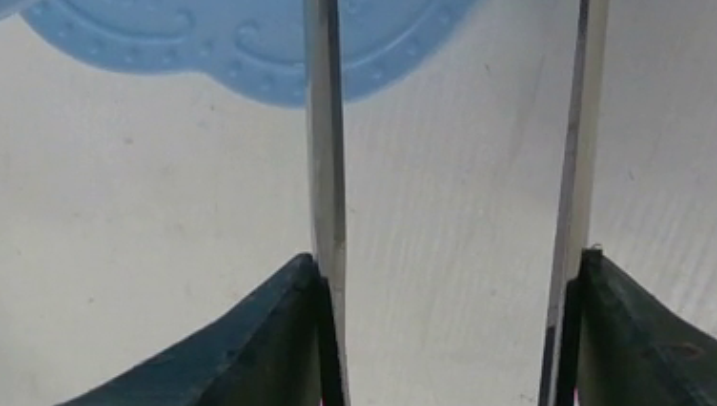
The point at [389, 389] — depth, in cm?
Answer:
29.4
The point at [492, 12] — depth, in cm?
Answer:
23.5
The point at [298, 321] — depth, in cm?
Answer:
12.0
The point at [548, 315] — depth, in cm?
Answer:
25.7
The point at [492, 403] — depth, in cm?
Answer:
27.6
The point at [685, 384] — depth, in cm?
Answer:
8.4
